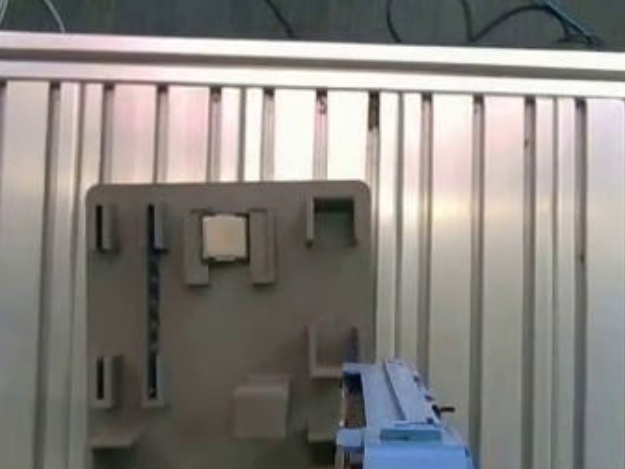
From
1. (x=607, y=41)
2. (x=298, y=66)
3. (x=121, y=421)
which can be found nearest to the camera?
(x=121, y=421)

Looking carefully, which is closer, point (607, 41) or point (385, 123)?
point (385, 123)

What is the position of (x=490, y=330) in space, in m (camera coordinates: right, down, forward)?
(0.134, 0.072, 0.548)

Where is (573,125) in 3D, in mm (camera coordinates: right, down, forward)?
(202, -84, 562)

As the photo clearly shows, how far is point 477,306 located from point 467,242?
0.048 m

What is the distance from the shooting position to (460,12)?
4.707ft

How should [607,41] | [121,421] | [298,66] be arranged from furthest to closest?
1. [607,41]
2. [298,66]
3. [121,421]

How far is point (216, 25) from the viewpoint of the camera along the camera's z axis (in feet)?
4.710

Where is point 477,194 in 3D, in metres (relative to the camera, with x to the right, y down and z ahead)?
(0.126, -0.030, 0.559)

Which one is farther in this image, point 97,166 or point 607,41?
point 607,41

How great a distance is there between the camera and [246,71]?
0.565 m

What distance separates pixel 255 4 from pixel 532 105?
97.6 centimetres

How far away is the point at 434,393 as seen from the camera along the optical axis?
54.1cm

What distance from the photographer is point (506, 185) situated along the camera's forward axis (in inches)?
21.98

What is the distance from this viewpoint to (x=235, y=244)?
53.6cm

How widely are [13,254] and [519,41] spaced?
1145mm

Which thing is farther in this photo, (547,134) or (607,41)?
(607,41)

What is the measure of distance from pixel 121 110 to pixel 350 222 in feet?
0.625

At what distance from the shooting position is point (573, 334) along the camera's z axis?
21.56 inches

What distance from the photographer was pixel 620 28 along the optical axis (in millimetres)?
1433

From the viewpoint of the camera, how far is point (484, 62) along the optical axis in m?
0.564

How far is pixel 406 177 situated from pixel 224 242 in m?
0.145

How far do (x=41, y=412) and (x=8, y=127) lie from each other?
0.693 ft
